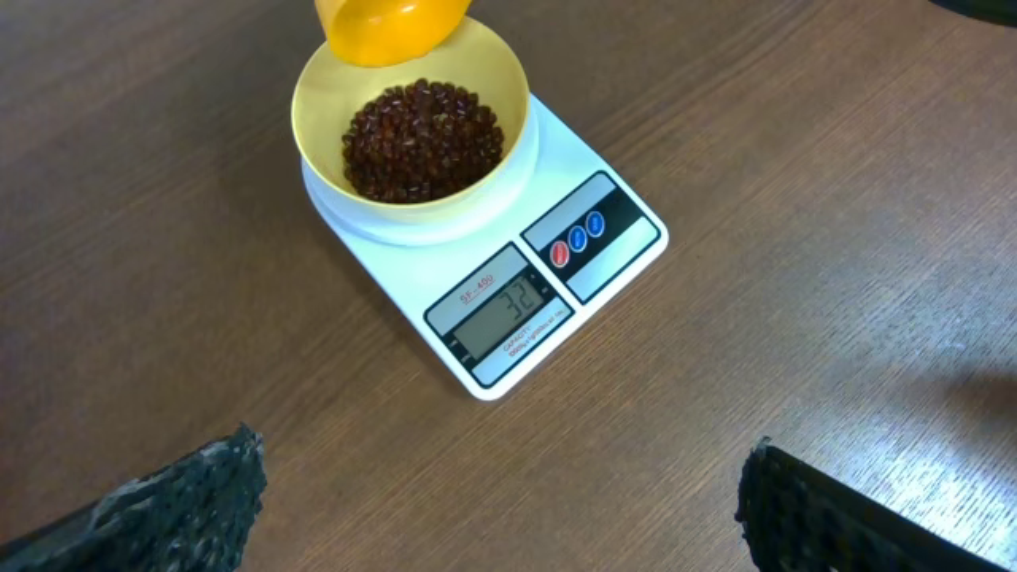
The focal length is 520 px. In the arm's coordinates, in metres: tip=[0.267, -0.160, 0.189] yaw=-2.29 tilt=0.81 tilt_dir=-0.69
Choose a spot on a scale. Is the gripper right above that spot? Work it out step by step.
Scale: at (496, 291)
Where the gripper would land: (515, 473)
Error right in the image ≈ -0.010 m
Error up in the image ≈ 0.098 m
Image right, in the arm's axes = (cos(yaw), sin(yaw)) = (cos(-2.29), sin(-2.29)) = (-0.659, -0.752)
Image up, in the arm's axes = (-sin(yaw), cos(yaw)) = (0.752, -0.659)
Move = error right × image right + error up × image up = -0.010 × (-0.659, -0.752) + 0.098 × (0.752, -0.659) = (0.080, -0.057) m
Goal = tip + move = (0.267, -0.160) + (0.080, -0.057) = (0.347, -0.217) m
Length of the move = √(0.080² + (-0.057)²) = 0.098 m
Lined up (within 0.02 m)? 0.098 ≥ 0.02, so no
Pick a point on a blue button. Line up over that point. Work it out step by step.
Blue button: at (595, 220)
Where the gripper would land: (515, 473)
Error right in the image ≈ 0.048 m
Error up in the image ≈ 0.143 m
Image right, in the arm's axes = (cos(yaw), sin(yaw)) = (cos(-2.29), sin(-2.29)) = (-0.659, -0.752)
Image up, in the arm's axes = (-sin(yaw), cos(yaw)) = (0.752, -0.659)
Move = error right × image right + error up × image up = 0.048 × (-0.659, -0.752) + 0.143 × (0.752, -0.659) = (0.076, -0.130) m
Goal = tip + move = (0.267, -0.160) + (0.076, -0.130) = (0.343, -0.290) m
Length of the move = √(0.076² + (-0.130)²) = 0.151 m
Lined up before the move (within 0.02 m)? 0.151 ≥ 0.02, so no
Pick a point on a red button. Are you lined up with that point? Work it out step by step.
Red button: at (560, 248)
Where the gripper would land: (515, 473)
Error right in the image ≈ 0.027 m
Error up in the image ≈ 0.124 m
Image right, in the arm's axes = (cos(yaw), sin(yaw)) = (cos(-2.29), sin(-2.29)) = (-0.659, -0.752)
Image up, in the arm's axes = (-sin(yaw), cos(yaw)) = (0.752, -0.659)
Move = error right × image right + error up × image up = 0.027 × (-0.659, -0.752) + 0.124 × (0.752, -0.659) = (0.075, -0.102) m
Goal = tip + move = (0.267, -0.160) + (0.075, -0.102) = (0.342, -0.262) m
Length of the move = √(0.075² + (-0.102)²) = 0.127 m
Lined up (within 0.02 m)? 0.127 ≥ 0.02, so no
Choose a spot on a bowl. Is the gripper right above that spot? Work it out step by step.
Bowl: at (474, 62)
Where the gripper would land: (515, 473)
Error right in the image ≈ -0.022 m
Error up in the image ≈ 0.217 m
Image right, in the arm's axes = (cos(yaw), sin(yaw)) = (cos(-2.29), sin(-2.29)) = (-0.659, -0.752)
Image up, in the arm's axes = (-sin(yaw), cos(yaw)) = (0.752, -0.659)
Move = error right × image right + error up × image up = -0.022 × (-0.659, -0.752) + 0.217 × (0.752, -0.659) = (0.178, -0.126) m
Goal = tip + move = (0.267, -0.160) + (0.178, -0.126) = (0.445, -0.286) m
Length of the move = √(0.178² + (-0.126)²) = 0.218 m
Lined up (within 0.02 m)? 0.218 ≥ 0.02, so no
